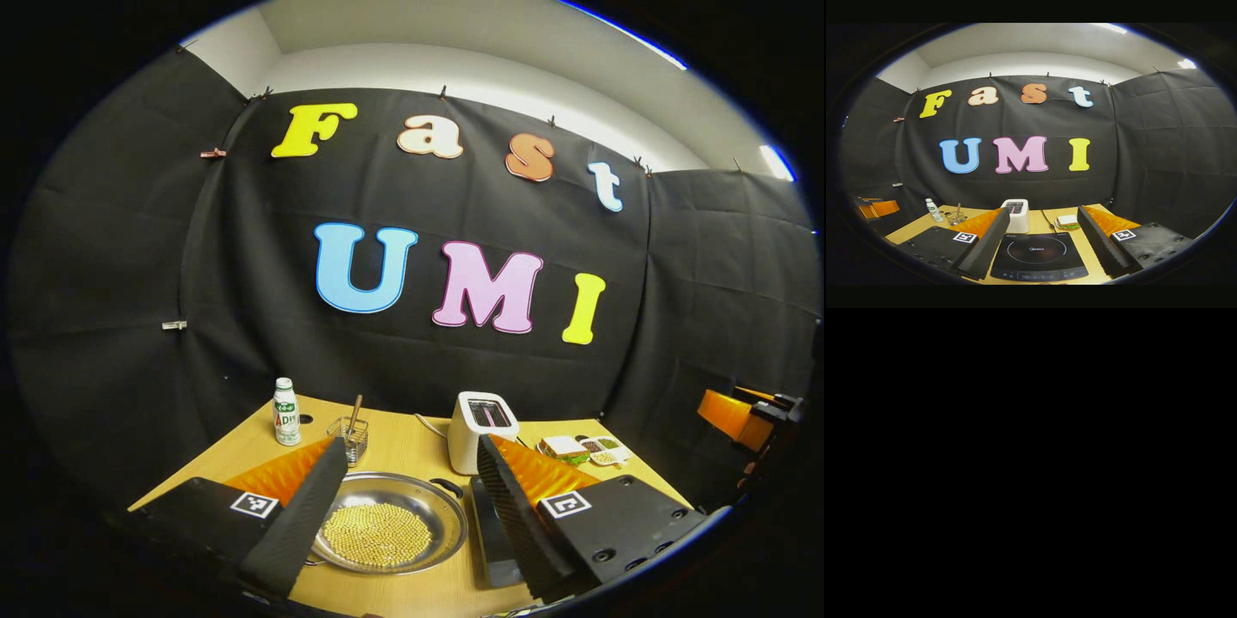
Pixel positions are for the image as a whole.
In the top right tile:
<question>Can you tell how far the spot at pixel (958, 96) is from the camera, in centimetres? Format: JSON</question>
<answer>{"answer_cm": 80.8}</answer>
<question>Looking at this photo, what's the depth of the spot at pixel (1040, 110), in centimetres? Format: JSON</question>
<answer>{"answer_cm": 86.6}</answer>
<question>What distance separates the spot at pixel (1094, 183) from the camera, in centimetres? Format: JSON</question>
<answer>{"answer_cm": 90.1}</answer>
